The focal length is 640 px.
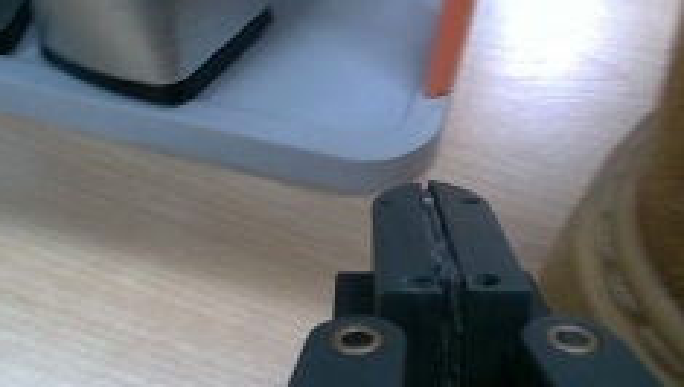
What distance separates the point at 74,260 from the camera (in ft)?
0.498

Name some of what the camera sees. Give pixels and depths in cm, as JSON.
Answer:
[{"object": "silver sandal heels", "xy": [141, 13], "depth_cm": 15.4}]

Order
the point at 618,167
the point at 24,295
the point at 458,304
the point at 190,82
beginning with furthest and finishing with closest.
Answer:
1. the point at 190,82
2. the point at 24,295
3. the point at 618,167
4. the point at 458,304

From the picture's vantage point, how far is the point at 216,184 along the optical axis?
6.60 inches

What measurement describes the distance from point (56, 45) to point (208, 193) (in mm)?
58

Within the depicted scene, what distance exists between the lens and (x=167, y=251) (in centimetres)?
15.4

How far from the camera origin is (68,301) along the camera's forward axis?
0.474 ft

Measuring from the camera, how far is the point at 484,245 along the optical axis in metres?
0.088

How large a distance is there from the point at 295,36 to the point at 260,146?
0.049 metres

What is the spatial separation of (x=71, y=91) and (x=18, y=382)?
0.079 meters

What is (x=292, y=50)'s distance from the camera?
0.193 meters

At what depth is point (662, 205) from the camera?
9.1cm

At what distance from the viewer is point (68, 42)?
0.169m

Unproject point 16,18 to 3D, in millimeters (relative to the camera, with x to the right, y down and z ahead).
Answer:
(-93, -50, 185)

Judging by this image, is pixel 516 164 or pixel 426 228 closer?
pixel 426 228

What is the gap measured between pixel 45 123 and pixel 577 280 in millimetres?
149

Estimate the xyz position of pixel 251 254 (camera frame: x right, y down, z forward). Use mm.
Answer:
(-21, 15, 154)
